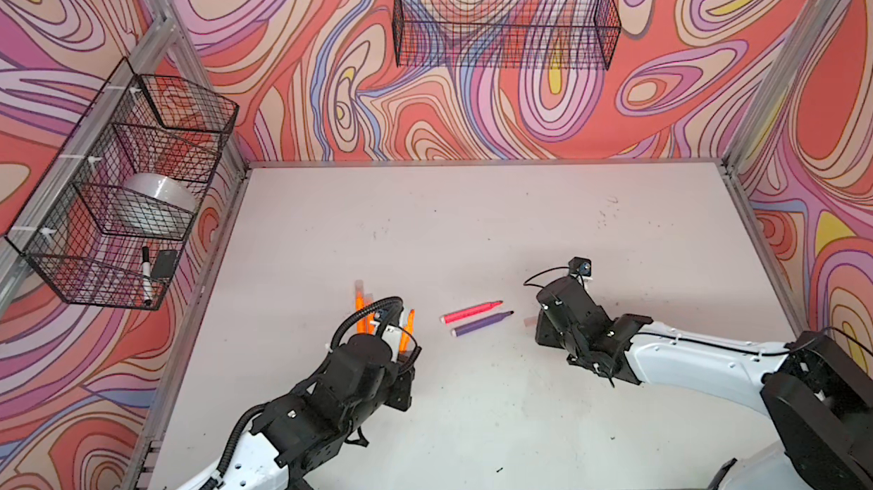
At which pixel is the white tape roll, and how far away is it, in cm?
(161, 193), 74.7 cm
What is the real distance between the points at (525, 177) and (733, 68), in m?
0.511
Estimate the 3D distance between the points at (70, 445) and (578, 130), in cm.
109.4
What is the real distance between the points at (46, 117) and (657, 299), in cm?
103.4
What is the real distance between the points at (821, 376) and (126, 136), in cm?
92.2
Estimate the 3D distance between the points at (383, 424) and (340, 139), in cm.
66.3
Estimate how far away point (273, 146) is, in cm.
123.3
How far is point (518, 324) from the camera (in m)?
0.961
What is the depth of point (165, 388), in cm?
92.5
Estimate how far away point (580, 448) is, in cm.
82.3
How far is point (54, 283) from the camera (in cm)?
65.7
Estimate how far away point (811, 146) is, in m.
1.035
